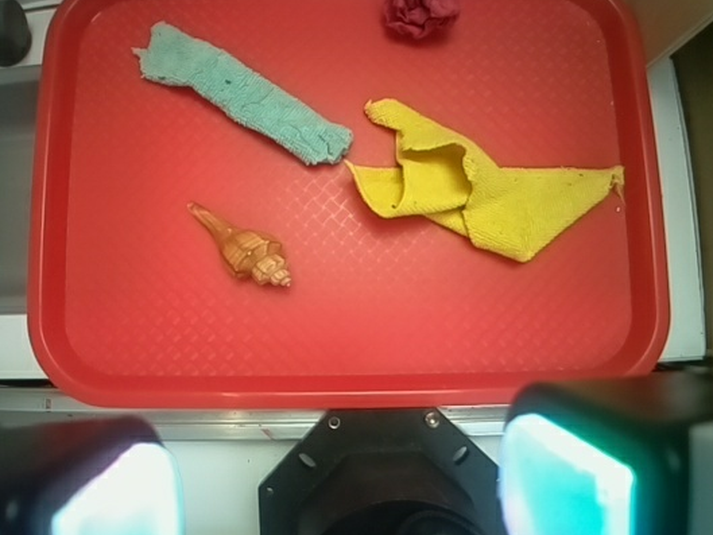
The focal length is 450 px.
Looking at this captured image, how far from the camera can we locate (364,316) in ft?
0.905

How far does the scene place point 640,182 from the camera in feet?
0.943

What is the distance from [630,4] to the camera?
0.305m

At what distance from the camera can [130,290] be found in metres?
0.271

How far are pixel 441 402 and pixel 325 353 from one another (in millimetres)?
76

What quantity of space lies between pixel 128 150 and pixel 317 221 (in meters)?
0.131

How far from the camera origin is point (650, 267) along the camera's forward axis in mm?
280

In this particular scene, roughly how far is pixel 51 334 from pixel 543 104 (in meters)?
0.349

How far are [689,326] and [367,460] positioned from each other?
23.6 cm

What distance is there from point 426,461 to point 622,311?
0.161 m

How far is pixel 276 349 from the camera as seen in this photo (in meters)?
0.271

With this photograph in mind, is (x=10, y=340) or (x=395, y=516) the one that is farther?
(x=10, y=340)

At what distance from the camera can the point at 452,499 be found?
21.2cm

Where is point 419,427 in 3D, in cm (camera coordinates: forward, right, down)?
(25.7, 3.7, 9.4)

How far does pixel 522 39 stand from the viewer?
0.305m

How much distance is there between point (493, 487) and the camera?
0.816ft

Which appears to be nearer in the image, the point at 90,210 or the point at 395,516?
the point at 395,516

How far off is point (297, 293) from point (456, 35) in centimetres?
20.3

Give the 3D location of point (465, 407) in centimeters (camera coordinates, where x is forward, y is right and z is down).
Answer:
(27.3, 6.8, 8.7)

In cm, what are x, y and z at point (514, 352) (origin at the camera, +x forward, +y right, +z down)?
(27.8, 9.9, 5.3)
